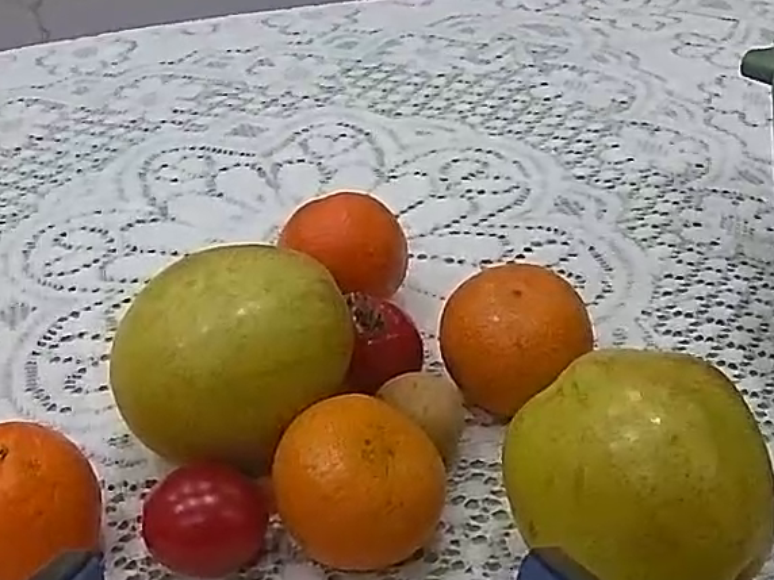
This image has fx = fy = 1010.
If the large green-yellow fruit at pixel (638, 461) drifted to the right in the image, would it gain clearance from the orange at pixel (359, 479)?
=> yes
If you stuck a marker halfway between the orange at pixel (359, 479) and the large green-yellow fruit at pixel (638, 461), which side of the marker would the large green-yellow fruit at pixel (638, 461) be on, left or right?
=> right
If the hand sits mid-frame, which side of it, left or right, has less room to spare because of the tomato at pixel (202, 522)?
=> left
